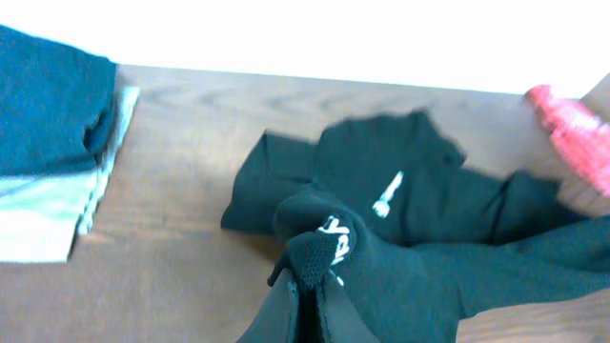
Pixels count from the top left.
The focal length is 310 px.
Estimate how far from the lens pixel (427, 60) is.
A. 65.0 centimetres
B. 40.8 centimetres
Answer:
A
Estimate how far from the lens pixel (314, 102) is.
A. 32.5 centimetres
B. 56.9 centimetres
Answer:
B
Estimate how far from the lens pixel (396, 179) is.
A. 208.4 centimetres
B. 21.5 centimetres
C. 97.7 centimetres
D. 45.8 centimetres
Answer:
D
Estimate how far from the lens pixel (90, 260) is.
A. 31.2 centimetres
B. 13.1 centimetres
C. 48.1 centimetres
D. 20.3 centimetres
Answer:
A
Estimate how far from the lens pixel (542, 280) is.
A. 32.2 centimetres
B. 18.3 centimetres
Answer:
A
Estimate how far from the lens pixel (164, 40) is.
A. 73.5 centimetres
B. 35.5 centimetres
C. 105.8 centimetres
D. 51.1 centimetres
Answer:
D
